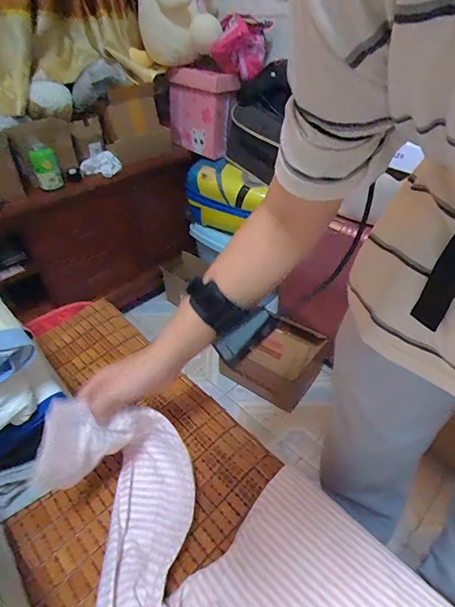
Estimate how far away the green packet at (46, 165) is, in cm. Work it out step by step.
Opposite edges: (39, 145), (54, 191)
Physical span ≈ 13.4 cm
Span in the image = √((54 - 39)² + (191 - 145)²) = 48 px
Focal length ≈ 380 px
Depth = focal length × physical span / span in the image = 380 × 13.4 / 48 = 106.1 cm
